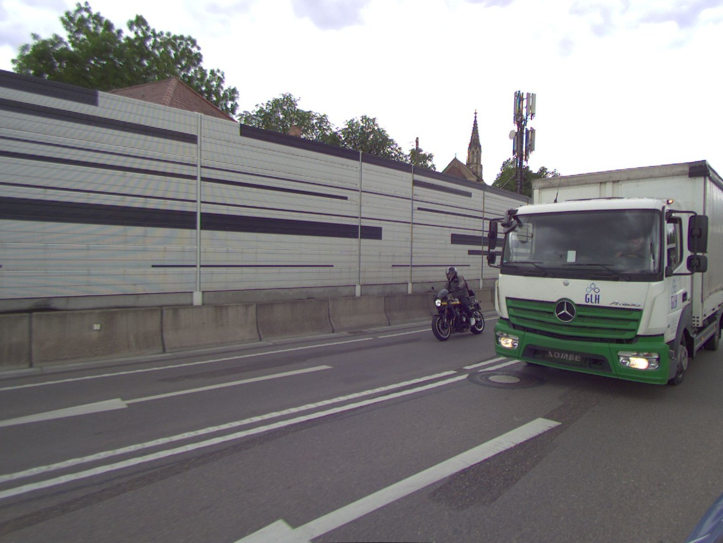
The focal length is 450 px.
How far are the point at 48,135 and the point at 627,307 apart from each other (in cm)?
1031

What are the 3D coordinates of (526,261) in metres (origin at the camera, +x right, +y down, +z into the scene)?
(2.39, -0.13, 6.40)

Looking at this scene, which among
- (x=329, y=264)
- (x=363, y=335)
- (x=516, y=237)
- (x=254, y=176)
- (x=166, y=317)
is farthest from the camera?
(x=329, y=264)

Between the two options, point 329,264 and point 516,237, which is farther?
point 329,264

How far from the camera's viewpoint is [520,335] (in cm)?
642

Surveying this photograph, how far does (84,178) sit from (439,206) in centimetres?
1143

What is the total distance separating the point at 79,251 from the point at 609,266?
952 cm

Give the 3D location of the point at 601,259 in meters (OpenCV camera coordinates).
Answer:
(3.19, -0.16, 5.83)

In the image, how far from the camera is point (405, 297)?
13410 mm

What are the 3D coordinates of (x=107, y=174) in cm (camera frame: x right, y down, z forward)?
(-523, -191, 946)

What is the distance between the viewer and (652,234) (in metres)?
6.33

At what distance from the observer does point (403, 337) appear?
10436mm

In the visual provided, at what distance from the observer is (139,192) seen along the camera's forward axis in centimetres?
984

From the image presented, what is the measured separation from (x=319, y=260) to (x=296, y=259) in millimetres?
767

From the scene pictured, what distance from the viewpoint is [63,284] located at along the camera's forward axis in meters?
9.10

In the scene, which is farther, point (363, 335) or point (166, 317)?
point (363, 335)

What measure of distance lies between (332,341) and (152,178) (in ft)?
17.2

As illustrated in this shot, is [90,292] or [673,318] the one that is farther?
[90,292]

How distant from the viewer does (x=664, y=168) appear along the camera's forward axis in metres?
6.45

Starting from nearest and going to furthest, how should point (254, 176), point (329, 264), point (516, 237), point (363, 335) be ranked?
point (516, 237)
point (363, 335)
point (254, 176)
point (329, 264)

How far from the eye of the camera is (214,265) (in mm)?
10924

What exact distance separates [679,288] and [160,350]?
8562 millimetres

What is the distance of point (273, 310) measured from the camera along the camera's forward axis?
34.3 feet
